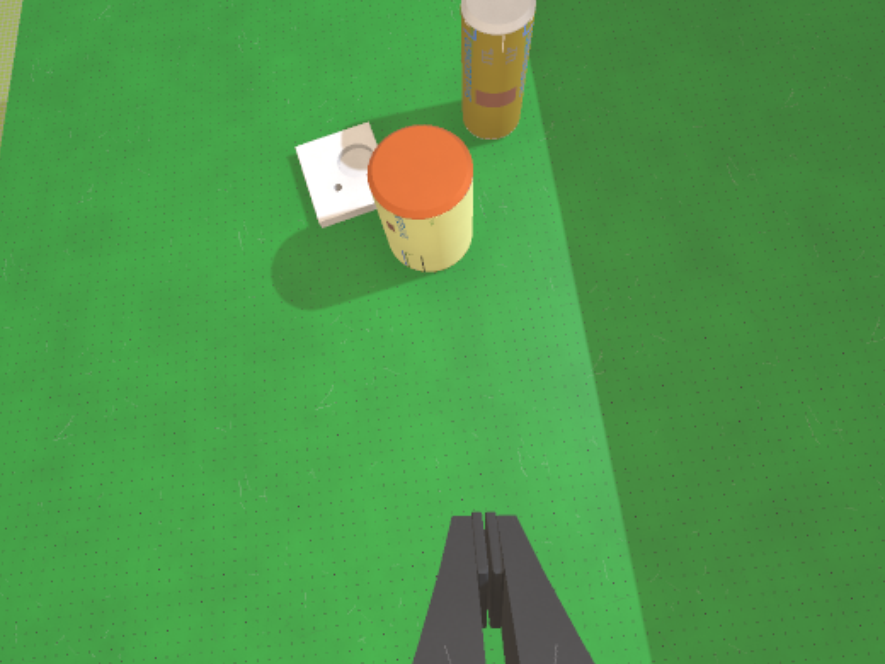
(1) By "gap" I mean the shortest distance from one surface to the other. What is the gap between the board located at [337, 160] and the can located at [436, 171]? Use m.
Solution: 0.007 m
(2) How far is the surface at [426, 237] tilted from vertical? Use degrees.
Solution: 0 deg
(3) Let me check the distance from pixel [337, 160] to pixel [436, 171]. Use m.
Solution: 0.157 m
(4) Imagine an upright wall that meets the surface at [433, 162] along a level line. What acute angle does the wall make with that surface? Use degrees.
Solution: 90 deg
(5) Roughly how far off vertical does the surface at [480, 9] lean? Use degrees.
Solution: 88 deg
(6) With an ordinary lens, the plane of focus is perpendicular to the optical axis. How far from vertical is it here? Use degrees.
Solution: 76 deg
